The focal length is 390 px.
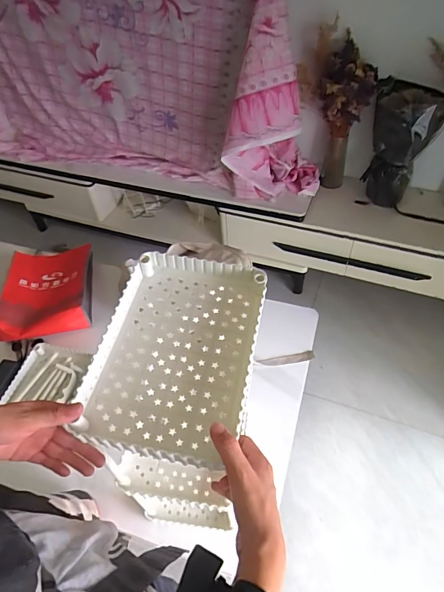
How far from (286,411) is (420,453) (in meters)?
0.63

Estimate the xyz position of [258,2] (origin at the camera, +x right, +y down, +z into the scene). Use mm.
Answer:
(109, -864, 1139)

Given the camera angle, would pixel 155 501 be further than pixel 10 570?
Yes

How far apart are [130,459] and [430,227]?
1.36 meters

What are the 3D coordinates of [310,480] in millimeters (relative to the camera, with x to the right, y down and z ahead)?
(288, 603, 1264)

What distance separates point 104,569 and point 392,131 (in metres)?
1.47

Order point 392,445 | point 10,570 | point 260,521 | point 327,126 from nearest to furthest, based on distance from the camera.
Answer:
point 10,570, point 260,521, point 392,445, point 327,126

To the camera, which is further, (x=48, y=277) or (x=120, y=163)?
(x=120, y=163)

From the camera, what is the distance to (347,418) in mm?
1414

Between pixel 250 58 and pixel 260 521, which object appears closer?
pixel 260 521

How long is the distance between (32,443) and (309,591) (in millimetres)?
936

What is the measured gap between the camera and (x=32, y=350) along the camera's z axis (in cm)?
111.0

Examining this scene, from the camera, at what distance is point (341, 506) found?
1200 millimetres

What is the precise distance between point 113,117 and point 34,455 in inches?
60.11

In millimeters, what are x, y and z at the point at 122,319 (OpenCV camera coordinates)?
(-142, 33, 549)

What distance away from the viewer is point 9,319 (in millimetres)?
1105

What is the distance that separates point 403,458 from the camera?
1.29 metres

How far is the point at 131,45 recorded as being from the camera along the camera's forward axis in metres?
1.40

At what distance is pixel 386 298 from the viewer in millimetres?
1856

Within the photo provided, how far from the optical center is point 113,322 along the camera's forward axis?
1.728 feet

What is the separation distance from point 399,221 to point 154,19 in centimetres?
116.1

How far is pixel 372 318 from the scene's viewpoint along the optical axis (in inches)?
74.72

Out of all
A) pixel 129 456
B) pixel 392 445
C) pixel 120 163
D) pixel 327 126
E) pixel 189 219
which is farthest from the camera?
pixel 189 219
